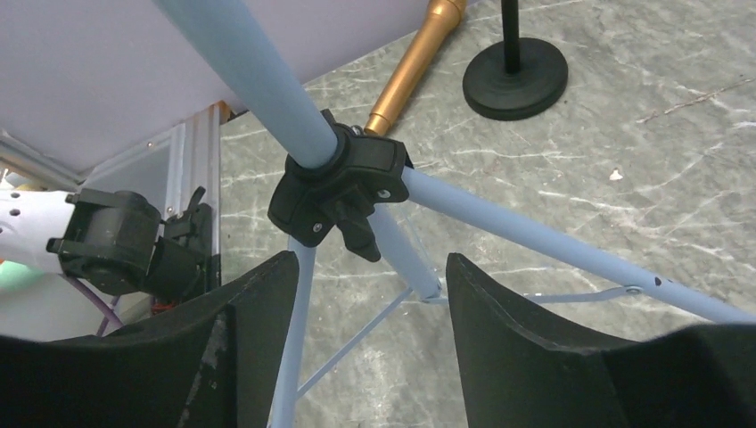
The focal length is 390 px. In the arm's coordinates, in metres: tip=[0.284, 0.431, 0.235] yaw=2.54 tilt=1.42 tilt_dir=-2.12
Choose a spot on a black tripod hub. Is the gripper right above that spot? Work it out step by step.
Black tripod hub: pixel (339, 183)
Spot straight below the gripper: (463, 361)
Error right in the picture: about -0.008 m
Error up in the picture: about 0.027 m
Picture right, in the arm's axes = (cos(yaw), sin(yaw)) = (cos(2.54), sin(2.54)) = (-0.824, 0.566)
Picture up, in the arm's axes = (-sin(yaw), cos(yaw)) = (-0.566, -0.824)
Move = error right * picture right + error up * picture up = -0.008 * (-0.824, 0.566) + 0.027 * (-0.566, -0.824) = (-0.009, -0.027) m
New position = tip + move = (0.284, 0.431) + (-0.009, -0.027) = (0.275, 0.404) m
Length of the move = sqrt((-0.009)^2 + (-0.027)^2) = 0.028 m
Lined up (within 0.02 m)? 0.028 >= 0.02, so no
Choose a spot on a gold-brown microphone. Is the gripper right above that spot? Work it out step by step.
Gold-brown microphone: pixel (414, 62)
Spot straight below the gripper: (463, 361)
Error right in the picture: about -0.020 m
Error up in the picture: about 0.343 m
Picture right, in the arm's axes = (cos(yaw), sin(yaw)) = (cos(2.54), sin(2.54)) = (-0.824, 0.566)
Picture up, in the arm's axes = (-sin(yaw), cos(yaw)) = (-0.566, -0.824)
Move = error right * picture right + error up * picture up = -0.020 * (-0.824, 0.566) + 0.343 * (-0.566, -0.824) = (-0.178, -0.294) m
New position = tip + move = (0.284, 0.431) + (-0.178, -0.294) = (0.106, 0.137) m
Length of the move = sqrt((-0.178)^2 + (-0.294)^2) = 0.344 m
Lined up (within 0.02 m)? 0.344 >= 0.02, so no
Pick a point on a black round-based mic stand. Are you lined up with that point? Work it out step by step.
Black round-based mic stand: pixel (515, 67)
Spot straight below the gripper: (463, 361)
Error right in the picture: about 0.093 m
Error up in the picture: about 0.294 m
Picture right, in the arm's axes = (cos(yaw), sin(yaw)) = (cos(2.54), sin(2.54)) = (-0.824, 0.566)
Picture up, in the arm's axes = (-sin(yaw), cos(yaw)) = (-0.566, -0.824)
Move = error right * picture right + error up * picture up = 0.093 * (-0.824, 0.566) + 0.294 * (-0.566, -0.824) = (-0.243, -0.190) m
New position = tip + move = (0.284, 0.431) + (-0.243, -0.190) = (0.041, 0.241) m
Length of the move = sqrt((-0.243)^2 + (-0.190)^2) = 0.308 m
Lined up (within 0.02 m)? 0.308 >= 0.02, so no
